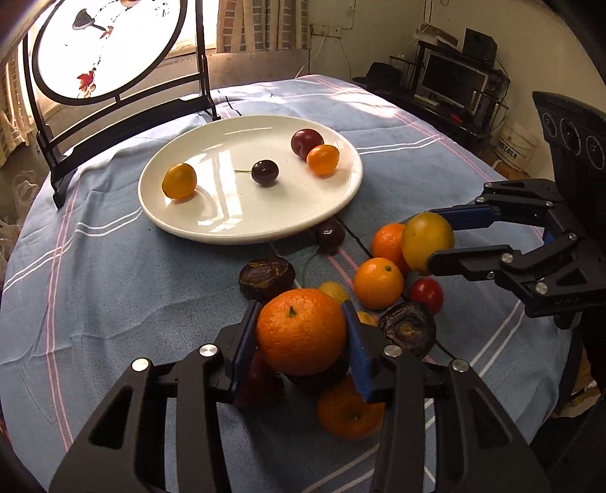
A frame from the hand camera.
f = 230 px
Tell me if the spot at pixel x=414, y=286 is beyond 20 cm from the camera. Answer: no
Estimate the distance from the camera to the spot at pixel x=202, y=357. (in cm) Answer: The distance from the camera to the spot at pixel x=202, y=357 is 7.1 cm.
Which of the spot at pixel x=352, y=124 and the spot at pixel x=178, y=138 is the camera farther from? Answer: Out of the spot at pixel x=352, y=124 and the spot at pixel x=178, y=138, the one further from the camera is the spot at pixel x=352, y=124.
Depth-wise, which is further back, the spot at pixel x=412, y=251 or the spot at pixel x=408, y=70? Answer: Ranking the spot at pixel x=412, y=251 and the spot at pixel x=408, y=70 by depth, the farther comes out as the spot at pixel x=408, y=70.
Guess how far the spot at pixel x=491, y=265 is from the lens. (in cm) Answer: The spot at pixel x=491, y=265 lies at roughly 9.4 cm from the camera.
